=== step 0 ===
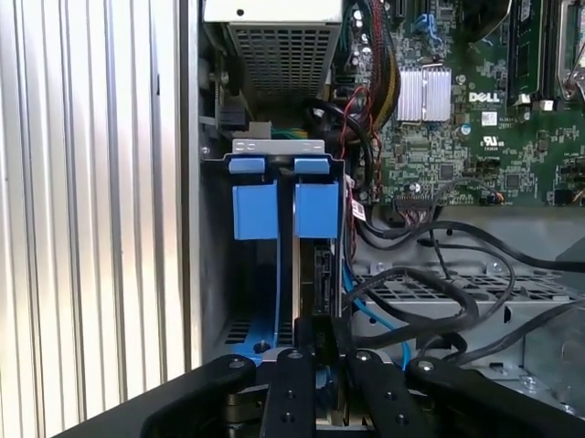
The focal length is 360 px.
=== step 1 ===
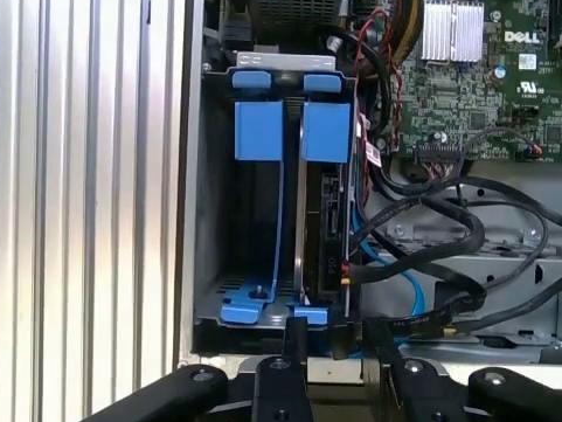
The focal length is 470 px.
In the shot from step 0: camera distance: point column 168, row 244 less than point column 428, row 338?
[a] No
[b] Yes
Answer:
a
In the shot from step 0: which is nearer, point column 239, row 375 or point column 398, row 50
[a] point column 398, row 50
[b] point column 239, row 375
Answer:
b
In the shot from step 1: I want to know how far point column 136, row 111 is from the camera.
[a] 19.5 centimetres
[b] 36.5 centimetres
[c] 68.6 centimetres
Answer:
b
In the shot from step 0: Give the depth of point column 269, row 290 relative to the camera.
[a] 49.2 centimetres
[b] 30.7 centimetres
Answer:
b
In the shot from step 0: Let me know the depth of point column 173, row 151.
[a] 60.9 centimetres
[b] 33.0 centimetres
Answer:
b
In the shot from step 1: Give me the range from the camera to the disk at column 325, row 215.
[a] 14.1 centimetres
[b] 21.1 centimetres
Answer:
b
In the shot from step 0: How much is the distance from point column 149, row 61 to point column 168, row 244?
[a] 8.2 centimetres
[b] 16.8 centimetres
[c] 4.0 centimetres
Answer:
b
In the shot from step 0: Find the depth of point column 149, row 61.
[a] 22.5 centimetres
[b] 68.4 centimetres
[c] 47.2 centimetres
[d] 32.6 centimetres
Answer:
d
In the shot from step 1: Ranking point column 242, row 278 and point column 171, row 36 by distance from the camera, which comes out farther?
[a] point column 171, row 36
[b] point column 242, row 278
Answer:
a
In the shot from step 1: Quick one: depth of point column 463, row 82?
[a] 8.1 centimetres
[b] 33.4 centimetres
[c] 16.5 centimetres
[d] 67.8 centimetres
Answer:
b
